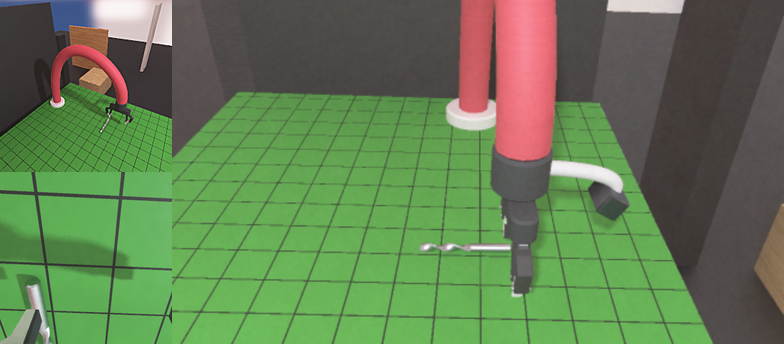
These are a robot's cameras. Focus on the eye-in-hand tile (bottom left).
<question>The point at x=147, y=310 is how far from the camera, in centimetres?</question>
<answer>13.4cm</answer>
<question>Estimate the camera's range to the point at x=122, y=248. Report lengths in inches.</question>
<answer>4.2in</answer>
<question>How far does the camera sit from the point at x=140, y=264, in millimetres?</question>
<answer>112mm</answer>
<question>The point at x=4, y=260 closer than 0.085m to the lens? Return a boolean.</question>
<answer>false</answer>
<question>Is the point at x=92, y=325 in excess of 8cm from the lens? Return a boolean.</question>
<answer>true</answer>
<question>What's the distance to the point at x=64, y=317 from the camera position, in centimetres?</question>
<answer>14.4cm</answer>
